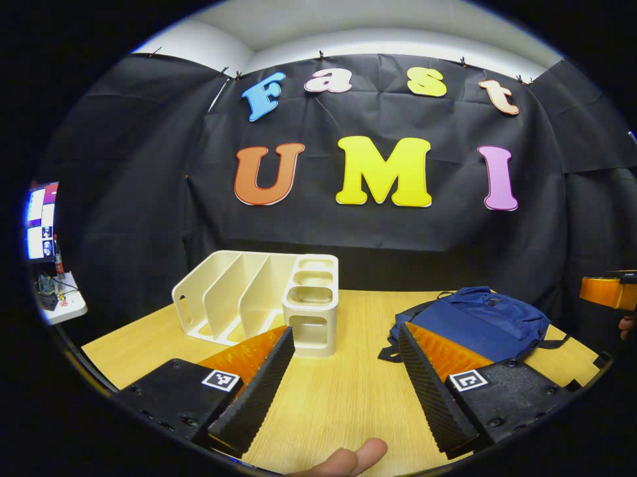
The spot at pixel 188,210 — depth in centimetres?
around 83.4 cm

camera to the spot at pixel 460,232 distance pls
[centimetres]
around 61.6 cm

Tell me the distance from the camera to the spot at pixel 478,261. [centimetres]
around 61.4 cm

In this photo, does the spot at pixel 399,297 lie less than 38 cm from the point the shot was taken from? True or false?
false

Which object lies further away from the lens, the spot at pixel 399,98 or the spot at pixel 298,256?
the spot at pixel 399,98

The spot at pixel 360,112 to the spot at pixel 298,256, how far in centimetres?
around 67.6 cm

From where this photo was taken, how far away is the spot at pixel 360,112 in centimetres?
around 68.6 cm

